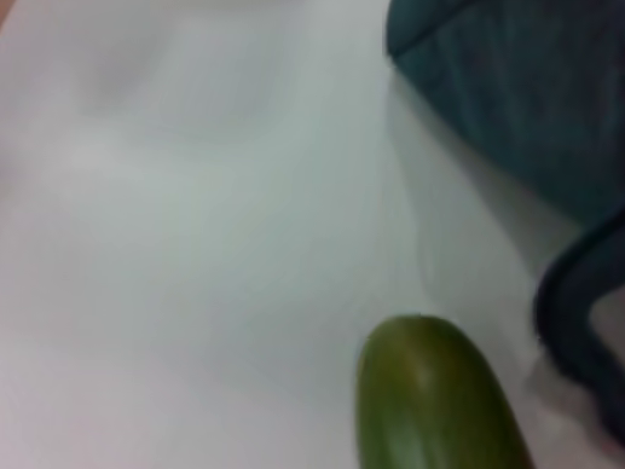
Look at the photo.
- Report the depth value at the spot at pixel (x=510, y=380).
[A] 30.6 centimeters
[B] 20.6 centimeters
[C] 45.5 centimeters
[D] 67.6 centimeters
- [B]
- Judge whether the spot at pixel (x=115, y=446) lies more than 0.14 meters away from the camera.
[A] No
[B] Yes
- [B]
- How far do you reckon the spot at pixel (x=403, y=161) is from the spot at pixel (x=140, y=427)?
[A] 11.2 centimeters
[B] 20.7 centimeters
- [A]
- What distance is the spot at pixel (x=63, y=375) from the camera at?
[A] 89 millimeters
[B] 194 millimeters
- [B]
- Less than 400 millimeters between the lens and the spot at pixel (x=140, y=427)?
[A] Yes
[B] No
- [A]
